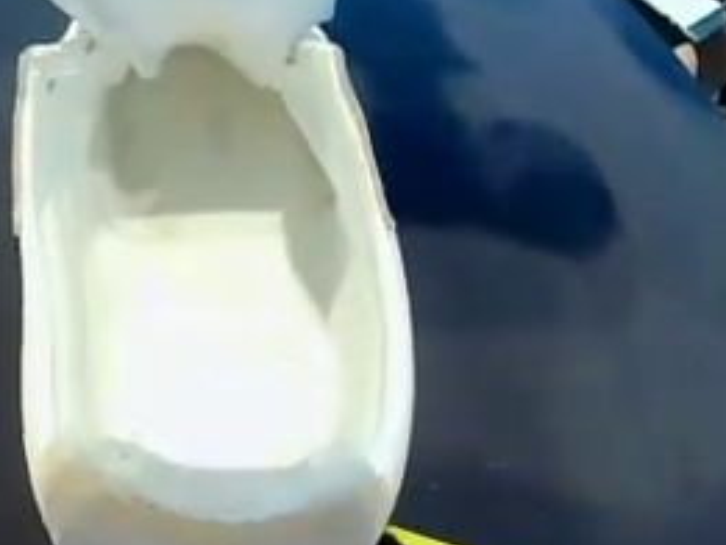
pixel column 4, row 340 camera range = 0.19 metres
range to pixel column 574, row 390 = 0.23 metres
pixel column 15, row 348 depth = 0.19 metres
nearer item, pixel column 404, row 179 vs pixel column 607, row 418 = pixel column 607, row 418
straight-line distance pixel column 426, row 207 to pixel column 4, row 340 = 0.19 metres
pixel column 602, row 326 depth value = 0.25 metres
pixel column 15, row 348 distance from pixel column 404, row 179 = 0.19 metres
